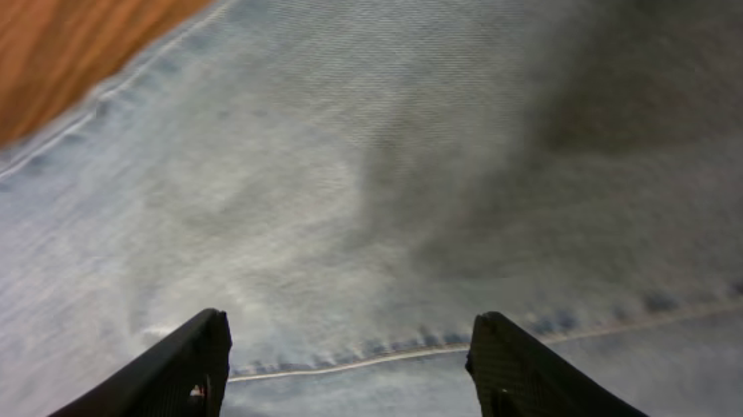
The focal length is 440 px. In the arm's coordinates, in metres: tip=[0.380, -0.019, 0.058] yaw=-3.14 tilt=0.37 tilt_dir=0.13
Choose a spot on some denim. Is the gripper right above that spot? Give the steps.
Denim: at (447, 134)
Spot straight below the gripper: (419, 192)
Error right in the image ≈ 0.007 m
Error up in the image ≈ 0.023 m
Image right, in the arm's axes = (cos(yaw), sin(yaw)) = (cos(-3.14), sin(-3.14)) = (-1.000, -0.002)
Image up, in the arm's axes = (-sin(yaw), cos(yaw)) = (0.002, -1.000)
Move = error right × image right + error up × image up = 0.007 × (-1.000, -0.002) + 0.023 × (0.002, -1.000) = (-0.007, -0.023) m
Target = tip + move = (0.380, -0.019) + (-0.007, -0.023) = (0.373, -0.042) m
Distance to move = √((-0.007)² + (-0.023)²) = 0.024 m
Lined up (within 0.02 m)? 0.024 ≥ 0.02, so no
